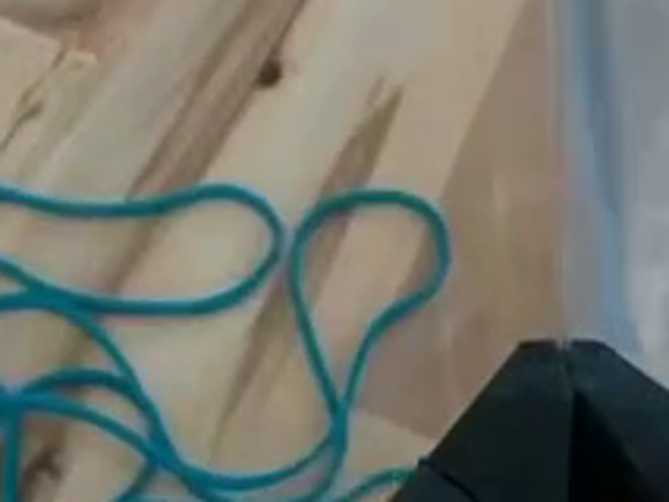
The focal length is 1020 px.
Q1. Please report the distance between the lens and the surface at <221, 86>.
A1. 9.7 inches.

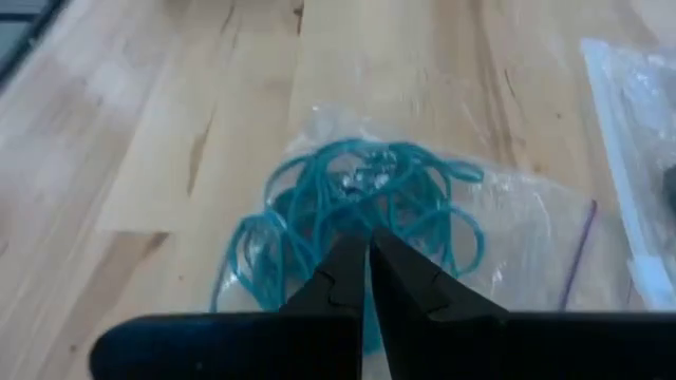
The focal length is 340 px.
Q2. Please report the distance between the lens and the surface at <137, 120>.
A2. 7.9 inches.

